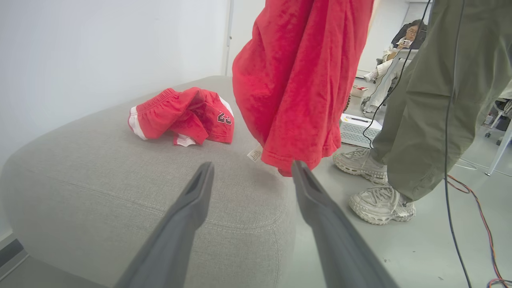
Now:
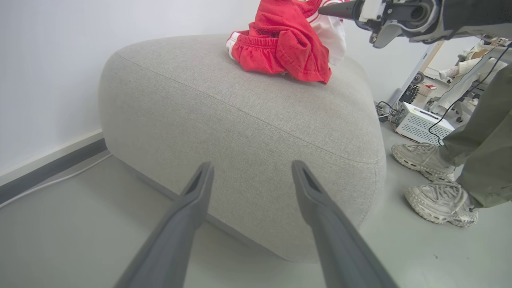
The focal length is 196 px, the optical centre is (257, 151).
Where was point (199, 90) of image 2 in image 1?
[93, 189]
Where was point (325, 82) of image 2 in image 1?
[228, 142]
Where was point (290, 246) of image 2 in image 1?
out of view
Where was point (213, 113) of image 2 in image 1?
[109, 210]
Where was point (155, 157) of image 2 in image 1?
[70, 257]
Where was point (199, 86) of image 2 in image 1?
[92, 184]
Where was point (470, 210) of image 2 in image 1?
[404, 205]
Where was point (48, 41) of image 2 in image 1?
out of view
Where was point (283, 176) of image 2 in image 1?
[189, 258]
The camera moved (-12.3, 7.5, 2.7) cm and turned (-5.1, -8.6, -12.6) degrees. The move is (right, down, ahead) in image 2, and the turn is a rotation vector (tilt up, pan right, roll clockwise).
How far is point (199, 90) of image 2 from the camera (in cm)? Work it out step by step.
In image 1: (93, 189)
Lens distortion: too large to triangulate
Estimated depth ≈ 30.5 cm
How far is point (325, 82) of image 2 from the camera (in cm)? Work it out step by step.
In image 1: (228, 142)
Lens distortion: small
With the camera's turn undone = (228, 142) rotated by (5.1, 8.6, 12.6) degrees = (262, 122)
Parallax in x = 262 - 325 = -63 px
Pixels from centre = 262 - 257 = 5 px
Depth = (focal length × move right - pixels from centre × move ahead) / parallax = (196 × (-12.3) - 5 × 2.7) / (-63) = (-2410.8 - 13.5) / (-63) = -2424.3 / (-63) = 38.5 cm
